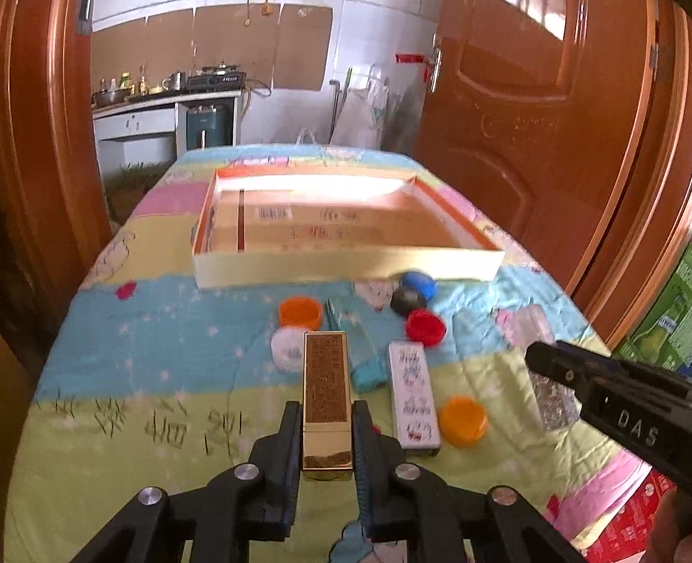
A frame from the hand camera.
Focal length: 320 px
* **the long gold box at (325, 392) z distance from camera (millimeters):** 111
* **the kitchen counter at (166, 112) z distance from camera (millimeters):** 1315
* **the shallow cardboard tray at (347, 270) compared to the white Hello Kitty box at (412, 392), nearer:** white Hello Kitty box
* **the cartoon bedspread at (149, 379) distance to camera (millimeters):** 163
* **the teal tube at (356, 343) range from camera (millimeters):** 207
